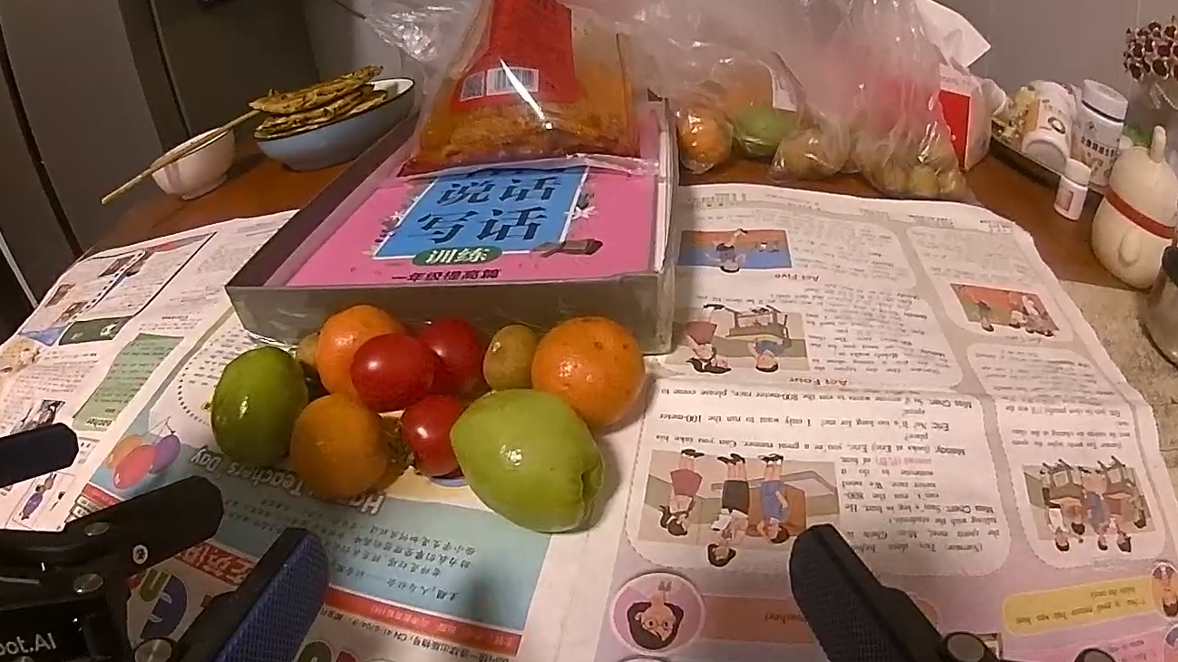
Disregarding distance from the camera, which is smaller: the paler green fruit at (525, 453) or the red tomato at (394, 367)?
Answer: the red tomato
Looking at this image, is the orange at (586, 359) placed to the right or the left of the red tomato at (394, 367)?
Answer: right
